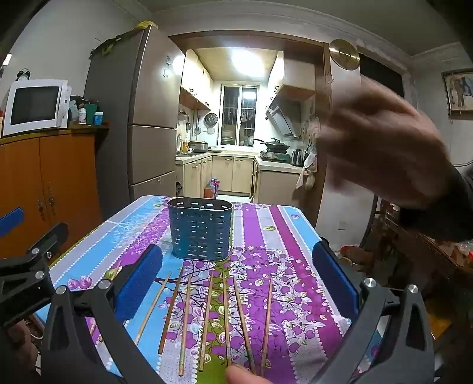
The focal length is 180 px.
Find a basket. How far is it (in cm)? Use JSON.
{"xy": [199, 223], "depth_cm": 39.6}
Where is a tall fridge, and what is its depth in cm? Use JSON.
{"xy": [133, 80], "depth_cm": 77.3}
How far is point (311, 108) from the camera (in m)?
1.801
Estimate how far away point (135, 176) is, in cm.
95.1
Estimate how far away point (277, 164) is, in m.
2.073
